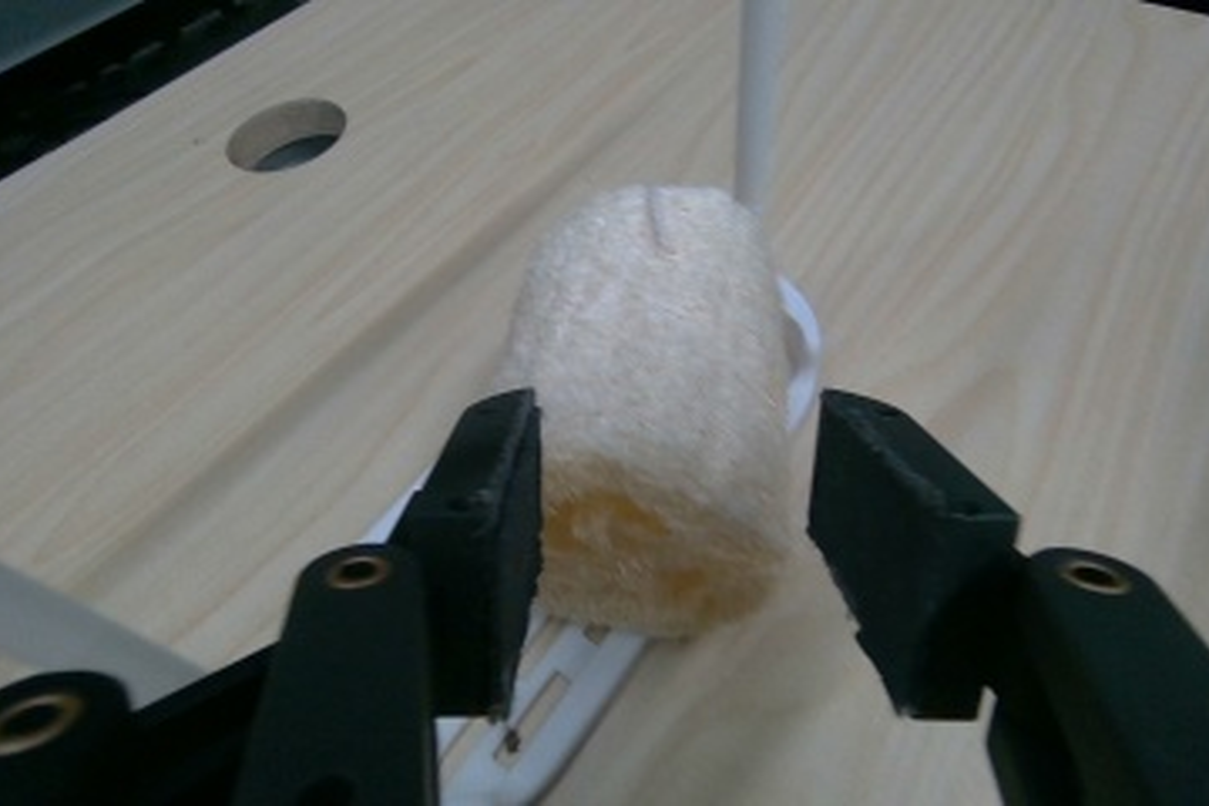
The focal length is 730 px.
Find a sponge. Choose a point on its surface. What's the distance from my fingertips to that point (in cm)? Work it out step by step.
Where the fingertips would meet: pixel (677, 451), depth ≈ 11.4 cm
Sponge: pixel (646, 350), depth ≈ 13.6 cm
Forward = object depth - fingertip depth = 13.6 - 11.4 = 2.2 cm
Right of the fingertips ≈ -0.4 cm
Down from the fingertips ≈ -1.7 cm
Distance = √(forward² + right² + down²) = √(2.2² + (-0.4)² + (-1.7)²) = 2.8 cm
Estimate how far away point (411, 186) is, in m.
0.273
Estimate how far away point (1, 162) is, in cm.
146.4
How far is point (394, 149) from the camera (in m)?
0.287
